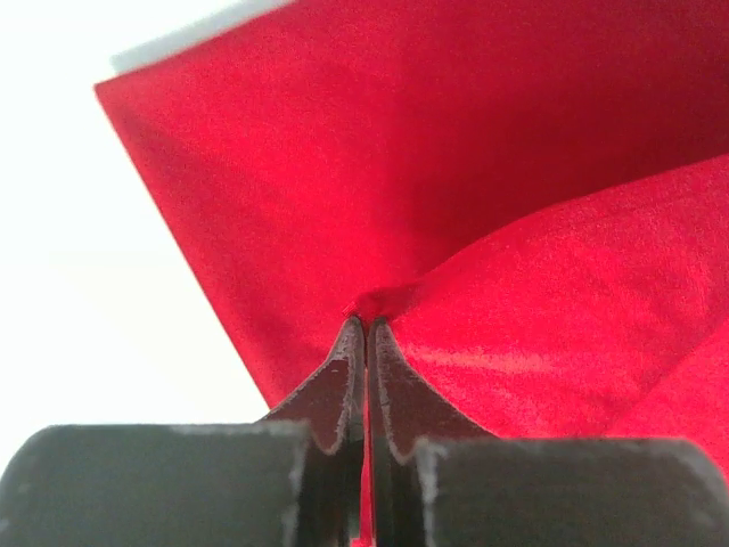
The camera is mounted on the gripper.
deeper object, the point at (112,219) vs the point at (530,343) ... The point at (112,219).
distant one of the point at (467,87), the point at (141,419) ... The point at (141,419).
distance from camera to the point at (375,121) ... 151 millimeters.
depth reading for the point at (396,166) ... 157 millimeters.
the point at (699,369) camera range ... 162 millimeters.
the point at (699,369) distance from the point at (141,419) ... 267 millimeters.
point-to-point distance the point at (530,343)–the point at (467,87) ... 87 millimeters.
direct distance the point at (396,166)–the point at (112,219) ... 127 millimeters.
